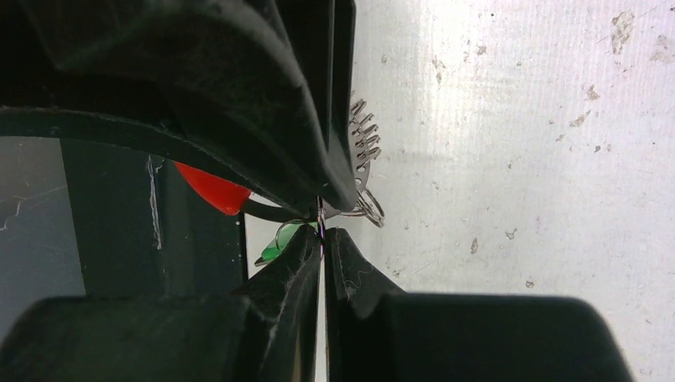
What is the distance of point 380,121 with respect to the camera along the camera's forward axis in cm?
23.0

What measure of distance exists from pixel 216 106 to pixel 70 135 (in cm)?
3.3

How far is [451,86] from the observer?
22.0 centimetres

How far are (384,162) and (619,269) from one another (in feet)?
0.538

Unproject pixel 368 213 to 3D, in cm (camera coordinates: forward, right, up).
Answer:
(24.4, 2.0, -1.5)

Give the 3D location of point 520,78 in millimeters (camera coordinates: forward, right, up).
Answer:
(215, 108, 66)

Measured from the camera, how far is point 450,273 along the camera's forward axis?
0.247 m

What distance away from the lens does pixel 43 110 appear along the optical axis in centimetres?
5.9

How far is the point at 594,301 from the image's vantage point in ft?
0.788

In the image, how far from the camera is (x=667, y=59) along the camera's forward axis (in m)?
0.204

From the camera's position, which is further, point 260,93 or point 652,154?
point 652,154

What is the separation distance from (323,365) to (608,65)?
0.887ft

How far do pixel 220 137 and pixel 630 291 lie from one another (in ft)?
0.894

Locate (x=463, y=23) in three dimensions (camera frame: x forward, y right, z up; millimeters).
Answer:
(212, 73, 98)

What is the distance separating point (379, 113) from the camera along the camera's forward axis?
22.9cm

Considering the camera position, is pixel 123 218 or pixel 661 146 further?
pixel 123 218

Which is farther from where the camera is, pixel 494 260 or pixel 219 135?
pixel 494 260

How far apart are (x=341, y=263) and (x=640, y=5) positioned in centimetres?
22.7

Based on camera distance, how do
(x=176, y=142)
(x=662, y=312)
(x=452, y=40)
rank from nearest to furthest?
(x=176, y=142) → (x=452, y=40) → (x=662, y=312)

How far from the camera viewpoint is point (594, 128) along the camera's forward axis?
0.217m

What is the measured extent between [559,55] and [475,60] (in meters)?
0.046

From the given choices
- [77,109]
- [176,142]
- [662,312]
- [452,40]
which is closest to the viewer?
[77,109]

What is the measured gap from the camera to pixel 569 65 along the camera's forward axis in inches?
8.28
